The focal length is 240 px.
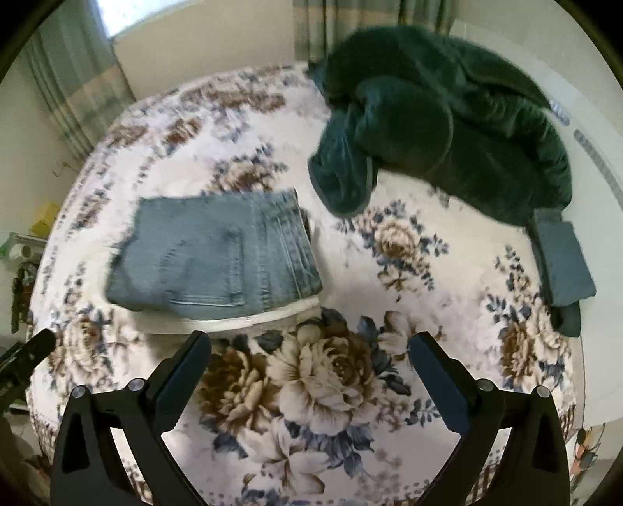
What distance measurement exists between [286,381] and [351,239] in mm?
303

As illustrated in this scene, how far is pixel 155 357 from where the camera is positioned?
1.215ft

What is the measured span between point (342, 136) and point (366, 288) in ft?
1.23

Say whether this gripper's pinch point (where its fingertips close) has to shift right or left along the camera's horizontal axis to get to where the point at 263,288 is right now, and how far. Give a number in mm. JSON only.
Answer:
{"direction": "left", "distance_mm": 63}

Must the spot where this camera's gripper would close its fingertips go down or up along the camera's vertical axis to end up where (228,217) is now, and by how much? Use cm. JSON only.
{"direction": "up", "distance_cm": 11.1}

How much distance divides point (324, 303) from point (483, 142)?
541 millimetres

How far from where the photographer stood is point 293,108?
0.70m

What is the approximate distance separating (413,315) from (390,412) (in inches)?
7.28

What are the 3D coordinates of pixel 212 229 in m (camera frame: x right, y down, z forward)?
(-0.156, -0.054, 0.364)

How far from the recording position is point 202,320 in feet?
1.02

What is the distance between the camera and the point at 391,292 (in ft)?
1.43

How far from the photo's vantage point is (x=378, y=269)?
1.507 feet

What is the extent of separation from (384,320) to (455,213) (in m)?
0.34

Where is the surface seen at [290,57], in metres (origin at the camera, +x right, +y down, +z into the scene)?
(-0.110, -1.224, 1.035)

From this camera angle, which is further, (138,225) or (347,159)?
(347,159)

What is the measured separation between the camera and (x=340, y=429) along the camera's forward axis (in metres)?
0.33

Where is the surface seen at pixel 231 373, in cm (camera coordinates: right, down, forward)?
(-13.4, 19.2, 37.1)

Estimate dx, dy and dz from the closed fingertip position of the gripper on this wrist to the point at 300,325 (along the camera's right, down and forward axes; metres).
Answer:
(-0.017, 0.073, 0.283)

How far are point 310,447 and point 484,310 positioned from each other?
440 millimetres

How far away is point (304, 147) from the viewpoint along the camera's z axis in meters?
0.61

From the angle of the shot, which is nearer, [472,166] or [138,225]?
[138,225]

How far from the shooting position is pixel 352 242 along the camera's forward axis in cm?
48.7

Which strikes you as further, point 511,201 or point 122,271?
point 511,201

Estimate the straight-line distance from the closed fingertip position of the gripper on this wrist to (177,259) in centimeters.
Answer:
28.7

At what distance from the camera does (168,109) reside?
2.617 feet

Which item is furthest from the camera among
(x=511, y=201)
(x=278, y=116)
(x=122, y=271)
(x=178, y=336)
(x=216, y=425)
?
(x=278, y=116)

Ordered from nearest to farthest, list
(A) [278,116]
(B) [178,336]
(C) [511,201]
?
(B) [178,336] < (C) [511,201] < (A) [278,116]
